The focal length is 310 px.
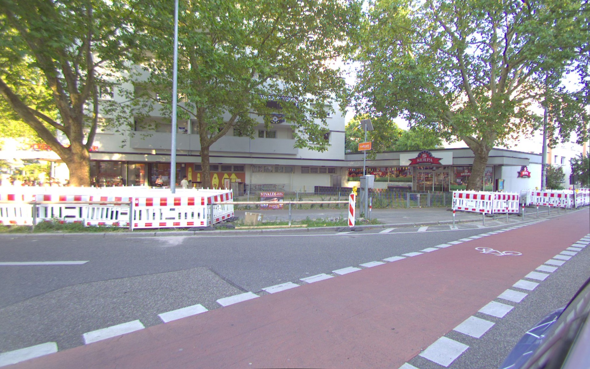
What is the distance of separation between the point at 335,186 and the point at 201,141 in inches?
469

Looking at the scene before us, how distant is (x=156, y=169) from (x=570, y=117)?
125 ft

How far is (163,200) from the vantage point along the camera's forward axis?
30.0 feet

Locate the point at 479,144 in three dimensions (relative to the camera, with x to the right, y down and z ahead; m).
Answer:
(13.39, -2.51, 21.62)

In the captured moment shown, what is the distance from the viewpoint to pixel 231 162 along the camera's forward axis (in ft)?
89.0

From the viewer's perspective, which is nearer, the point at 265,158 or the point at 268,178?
the point at 265,158

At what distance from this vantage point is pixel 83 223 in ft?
30.1

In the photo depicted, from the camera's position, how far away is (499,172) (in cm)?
2583

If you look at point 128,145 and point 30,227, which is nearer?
point 30,227

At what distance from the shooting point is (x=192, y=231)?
8.83m

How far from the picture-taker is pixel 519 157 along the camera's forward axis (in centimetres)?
2346

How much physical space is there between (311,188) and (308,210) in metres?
16.5

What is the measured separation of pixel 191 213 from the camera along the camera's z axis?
41.4 feet

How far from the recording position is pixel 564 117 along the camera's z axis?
71.2 ft

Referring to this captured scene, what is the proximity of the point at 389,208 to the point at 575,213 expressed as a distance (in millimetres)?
9734

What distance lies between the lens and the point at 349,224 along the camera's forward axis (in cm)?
1026

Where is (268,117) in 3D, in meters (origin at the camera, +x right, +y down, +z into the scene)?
(-1.89, -5.02, 25.23)

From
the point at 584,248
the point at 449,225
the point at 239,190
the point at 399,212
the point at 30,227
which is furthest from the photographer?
the point at 239,190

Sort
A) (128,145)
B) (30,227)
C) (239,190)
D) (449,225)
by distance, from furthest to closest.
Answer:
(128,145), (239,190), (449,225), (30,227)

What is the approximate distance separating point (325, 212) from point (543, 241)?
7.98 m

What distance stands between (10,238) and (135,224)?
9.27 ft

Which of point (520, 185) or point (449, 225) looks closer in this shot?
point (449, 225)

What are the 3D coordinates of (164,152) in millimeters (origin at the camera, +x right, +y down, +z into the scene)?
(-11286, -2404, 27301)
